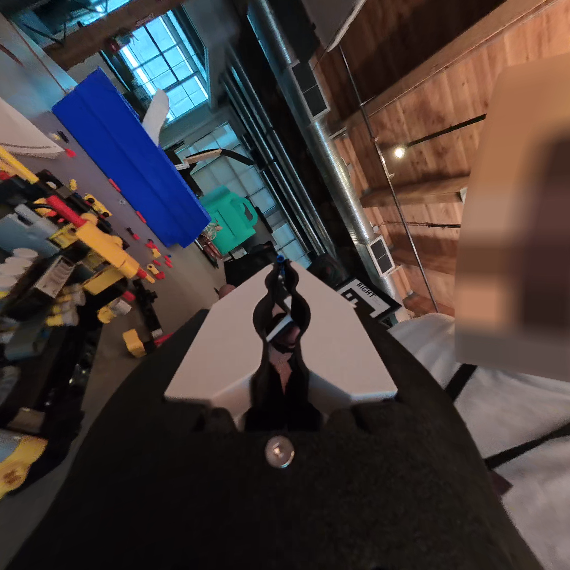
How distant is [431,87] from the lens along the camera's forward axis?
2.55 meters

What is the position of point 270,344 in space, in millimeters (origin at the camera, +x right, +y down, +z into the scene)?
(-14, 60, 242)

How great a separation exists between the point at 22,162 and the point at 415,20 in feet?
11.61

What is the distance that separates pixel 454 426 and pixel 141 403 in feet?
0.26

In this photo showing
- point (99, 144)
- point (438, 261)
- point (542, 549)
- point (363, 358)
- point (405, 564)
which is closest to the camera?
point (405, 564)

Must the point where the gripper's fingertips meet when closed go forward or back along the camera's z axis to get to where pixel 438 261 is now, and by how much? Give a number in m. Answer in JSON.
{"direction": "forward", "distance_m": 3.756}

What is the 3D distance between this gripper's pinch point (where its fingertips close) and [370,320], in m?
0.08

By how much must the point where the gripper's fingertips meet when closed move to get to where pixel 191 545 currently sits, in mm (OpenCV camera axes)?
(-15, 56, -114)

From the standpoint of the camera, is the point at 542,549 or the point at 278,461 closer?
the point at 278,461

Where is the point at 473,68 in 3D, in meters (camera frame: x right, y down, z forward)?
(1.705, -1.954, 2.158)

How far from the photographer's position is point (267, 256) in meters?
1.60

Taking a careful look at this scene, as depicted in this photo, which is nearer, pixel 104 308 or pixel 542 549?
pixel 104 308

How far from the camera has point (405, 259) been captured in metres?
4.42

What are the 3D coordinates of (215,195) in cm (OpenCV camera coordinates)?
(-41.1, -52.7, 141.3)

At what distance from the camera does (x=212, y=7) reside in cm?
411.3

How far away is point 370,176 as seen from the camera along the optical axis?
429.2 centimetres

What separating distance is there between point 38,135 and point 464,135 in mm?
3486

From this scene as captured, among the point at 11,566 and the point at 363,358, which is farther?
the point at 363,358

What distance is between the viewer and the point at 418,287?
488.1 centimetres

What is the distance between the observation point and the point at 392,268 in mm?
4312

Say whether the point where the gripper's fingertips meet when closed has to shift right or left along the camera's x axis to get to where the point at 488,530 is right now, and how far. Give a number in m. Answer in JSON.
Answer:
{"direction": "right", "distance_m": 0.035}

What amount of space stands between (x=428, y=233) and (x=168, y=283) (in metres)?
4.45

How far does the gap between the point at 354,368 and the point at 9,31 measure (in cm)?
80.4

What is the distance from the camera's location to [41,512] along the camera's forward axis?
0.303ft

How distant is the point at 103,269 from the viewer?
14.0 centimetres

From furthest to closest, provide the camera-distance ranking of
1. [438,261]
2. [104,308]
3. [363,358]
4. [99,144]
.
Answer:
[438,261] > [99,144] > [104,308] > [363,358]

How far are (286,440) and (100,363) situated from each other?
6.51 inches
